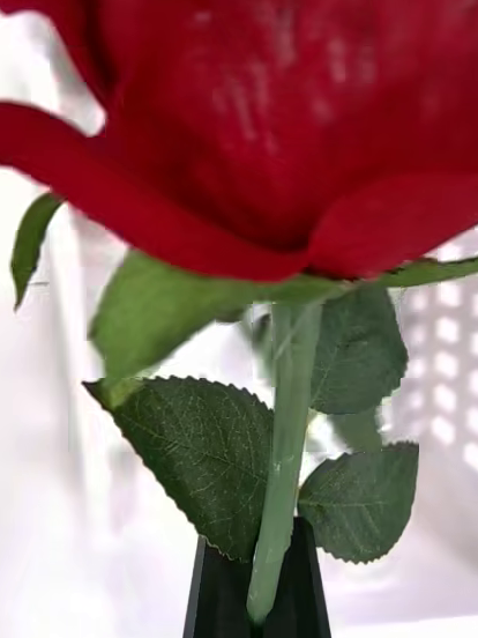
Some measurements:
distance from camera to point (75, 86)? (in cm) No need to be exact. About 29 cm.
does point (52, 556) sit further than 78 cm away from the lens No.
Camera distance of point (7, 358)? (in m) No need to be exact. About 0.33 m.
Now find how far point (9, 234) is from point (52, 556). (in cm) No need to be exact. About 26 cm.
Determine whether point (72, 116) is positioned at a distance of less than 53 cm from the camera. Yes.
